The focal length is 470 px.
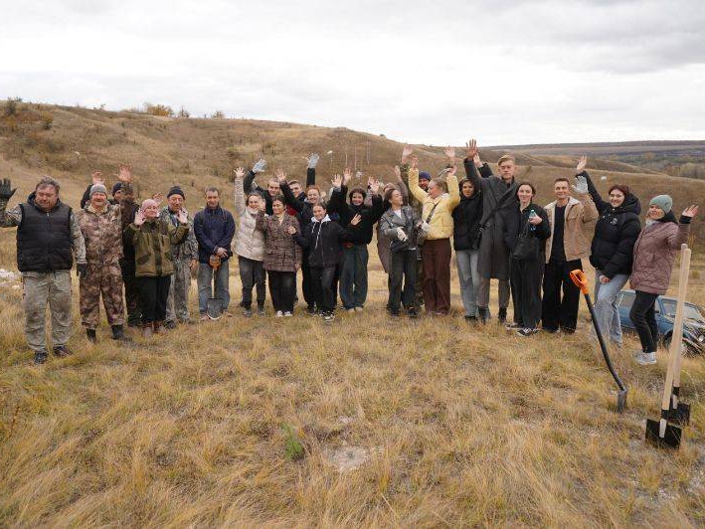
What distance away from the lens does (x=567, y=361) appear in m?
5.61

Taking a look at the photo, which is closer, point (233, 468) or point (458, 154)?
point (233, 468)

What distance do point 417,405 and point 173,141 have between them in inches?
1469

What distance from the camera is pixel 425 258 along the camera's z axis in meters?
7.74

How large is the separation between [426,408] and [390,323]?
118 inches

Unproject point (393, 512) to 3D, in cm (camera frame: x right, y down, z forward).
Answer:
(25, 153, 292)

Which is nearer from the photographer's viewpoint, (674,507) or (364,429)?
(674,507)

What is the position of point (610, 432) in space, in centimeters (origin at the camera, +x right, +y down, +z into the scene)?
(215, 140, 402)

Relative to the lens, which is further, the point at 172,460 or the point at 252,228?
the point at 252,228

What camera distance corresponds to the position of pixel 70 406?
4229 millimetres

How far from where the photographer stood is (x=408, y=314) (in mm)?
7948

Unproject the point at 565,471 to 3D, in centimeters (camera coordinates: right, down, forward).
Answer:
(150, 147, 340)

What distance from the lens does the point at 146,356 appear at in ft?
18.7

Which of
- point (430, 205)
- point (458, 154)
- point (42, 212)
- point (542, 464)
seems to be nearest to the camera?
point (542, 464)

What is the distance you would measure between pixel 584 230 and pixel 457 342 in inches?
91.2

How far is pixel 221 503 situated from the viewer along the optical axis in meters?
3.00

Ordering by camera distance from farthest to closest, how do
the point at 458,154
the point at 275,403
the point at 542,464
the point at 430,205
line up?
the point at 458,154 → the point at 430,205 → the point at 275,403 → the point at 542,464

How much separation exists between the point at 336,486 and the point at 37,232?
14.7 ft

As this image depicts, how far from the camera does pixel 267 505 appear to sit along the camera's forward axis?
3038 millimetres

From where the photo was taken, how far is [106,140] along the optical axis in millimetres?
31876

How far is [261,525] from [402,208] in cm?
559

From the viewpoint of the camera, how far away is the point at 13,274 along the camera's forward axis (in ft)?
35.4

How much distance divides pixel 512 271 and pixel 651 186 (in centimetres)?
3590
